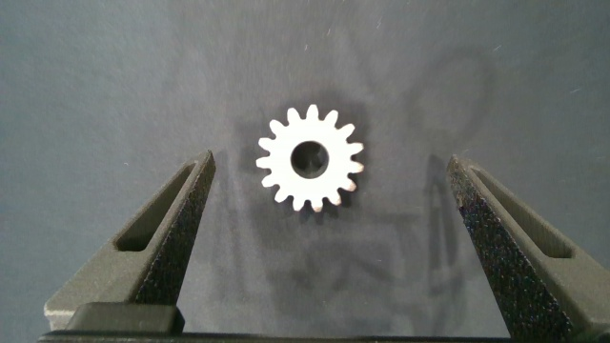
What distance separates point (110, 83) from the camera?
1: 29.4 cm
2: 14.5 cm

2

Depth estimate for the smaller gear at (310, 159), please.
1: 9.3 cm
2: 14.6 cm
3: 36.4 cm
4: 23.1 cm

2

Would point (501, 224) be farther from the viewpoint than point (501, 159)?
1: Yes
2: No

2

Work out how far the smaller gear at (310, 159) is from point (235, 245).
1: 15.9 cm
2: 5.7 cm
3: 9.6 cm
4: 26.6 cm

2

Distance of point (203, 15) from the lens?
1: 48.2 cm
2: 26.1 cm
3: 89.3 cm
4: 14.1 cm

4

